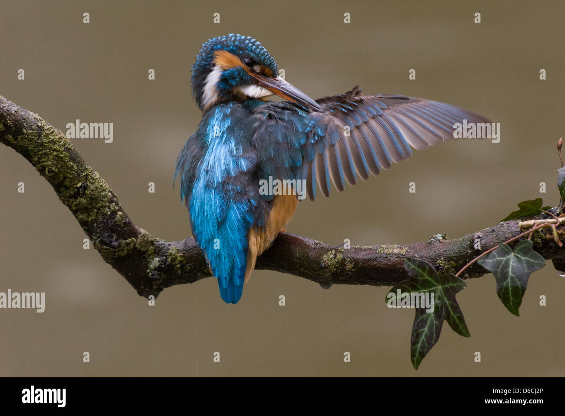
Q1. Report the point-to-point distance between the spot at pixel (61, 149) and the bird at (284, 149). Answer in meters. Reply in plain English.
A1. 0.094 meters or so.

Q2. Is it the spot at pixel (564, 238) or the spot at pixel (207, 59) that's farther from the camera? Reply in plain English.
A2. The spot at pixel (207, 59) is further.

Q3. camera to the bird at (284, 149) distance pls
Answer in meters. Reply in plain English.
A3. Approximately 0.366 meters.

Q4. Range to the spot at pixel (432, 248) (meters)? Reply in plain English.
A4. 0.343 meters from the camera.

Q5. Camera distance of the spot at pixel (61, 149) (meters)? Reply in plain English.
A5. Approximately 0.358 meters.

